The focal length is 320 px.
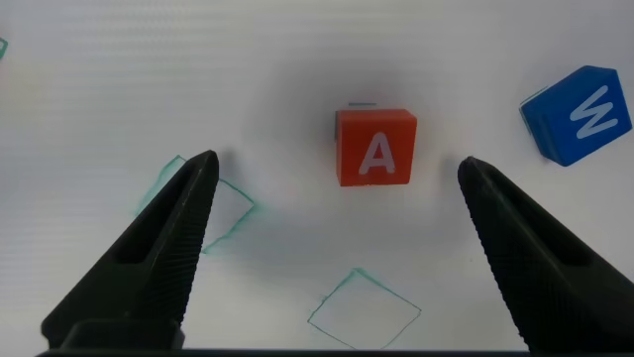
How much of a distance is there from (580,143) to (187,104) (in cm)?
16.5

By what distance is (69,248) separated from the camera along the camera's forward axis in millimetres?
157

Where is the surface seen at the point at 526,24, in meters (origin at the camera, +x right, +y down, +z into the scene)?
(0.086, -0.061, 0.126)

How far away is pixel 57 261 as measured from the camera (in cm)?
15.9

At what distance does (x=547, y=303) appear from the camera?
7.8 centimetres

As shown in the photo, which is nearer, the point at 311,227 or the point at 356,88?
the point at 356,88

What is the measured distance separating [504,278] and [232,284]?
13.0 centimetres

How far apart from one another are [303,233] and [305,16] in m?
0.099

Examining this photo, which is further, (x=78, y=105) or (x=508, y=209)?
(x=78, y=105)

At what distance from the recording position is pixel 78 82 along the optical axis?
12.4 cm

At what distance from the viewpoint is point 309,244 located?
0.165 m

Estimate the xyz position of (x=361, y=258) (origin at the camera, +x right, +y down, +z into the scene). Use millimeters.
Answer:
(27, 43, 172)

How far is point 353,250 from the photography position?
169 millimetres

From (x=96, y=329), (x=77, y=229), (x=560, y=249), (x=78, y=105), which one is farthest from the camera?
(x=77, y=229)

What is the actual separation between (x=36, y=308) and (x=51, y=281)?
23 mm

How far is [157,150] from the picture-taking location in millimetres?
138

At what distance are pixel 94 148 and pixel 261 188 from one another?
73 mm

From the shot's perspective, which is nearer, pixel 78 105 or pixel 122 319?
pixel 122 319

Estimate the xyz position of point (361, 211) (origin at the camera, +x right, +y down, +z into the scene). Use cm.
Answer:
(2.5, 1.7, 15.9)

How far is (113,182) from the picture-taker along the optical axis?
143 millimetres

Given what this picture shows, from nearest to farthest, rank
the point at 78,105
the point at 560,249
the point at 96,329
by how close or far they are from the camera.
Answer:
the point at 96,329 < the point at 560,249 < the point at 78,105

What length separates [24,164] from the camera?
0.137 metres

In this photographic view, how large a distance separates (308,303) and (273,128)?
4.15 inches
